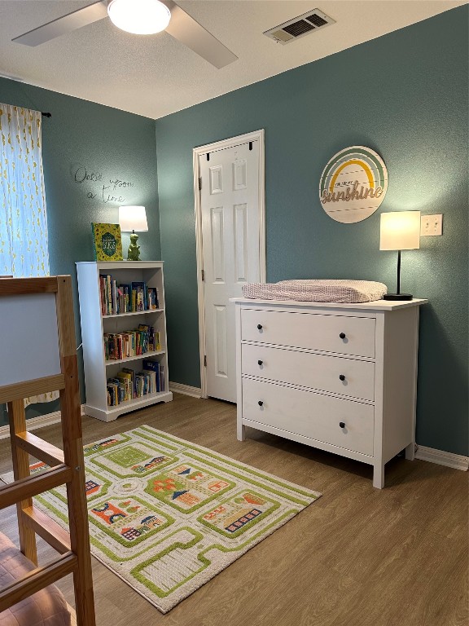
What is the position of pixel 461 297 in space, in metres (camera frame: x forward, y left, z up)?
(2.50, -1.29, 0.09)

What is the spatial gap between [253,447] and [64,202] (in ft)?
7.85

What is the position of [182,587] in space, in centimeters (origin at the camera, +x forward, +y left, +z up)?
(168, 20, -105)

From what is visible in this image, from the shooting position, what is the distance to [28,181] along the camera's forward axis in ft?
10.6

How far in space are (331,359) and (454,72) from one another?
171 cm

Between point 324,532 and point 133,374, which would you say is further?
point 133,374

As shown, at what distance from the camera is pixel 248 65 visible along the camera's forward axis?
3.02m

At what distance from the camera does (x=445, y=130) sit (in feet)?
8.09

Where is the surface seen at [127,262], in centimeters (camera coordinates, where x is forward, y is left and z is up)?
(355, 86, 40)

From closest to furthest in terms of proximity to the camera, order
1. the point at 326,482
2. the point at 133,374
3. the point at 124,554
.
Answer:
the point at 124,554, the point at 326,482, the point at 133,374

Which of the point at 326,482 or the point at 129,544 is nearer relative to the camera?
the point at 129,544

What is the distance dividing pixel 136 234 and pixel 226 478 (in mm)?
2386

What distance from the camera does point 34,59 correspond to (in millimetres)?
2832

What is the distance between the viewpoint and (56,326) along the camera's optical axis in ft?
3.67

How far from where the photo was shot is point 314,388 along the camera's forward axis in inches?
101

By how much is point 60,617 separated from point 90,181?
3.27 meters

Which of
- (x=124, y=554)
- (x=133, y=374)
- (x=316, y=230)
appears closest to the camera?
(x=124, y=554)

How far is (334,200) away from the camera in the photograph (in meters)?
2.96

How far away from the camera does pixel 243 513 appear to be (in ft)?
7.06

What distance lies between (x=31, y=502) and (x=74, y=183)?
270 centimetres

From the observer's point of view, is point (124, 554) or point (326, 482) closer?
point (124, 554)

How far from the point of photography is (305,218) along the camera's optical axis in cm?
315

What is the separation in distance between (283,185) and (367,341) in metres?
1.49
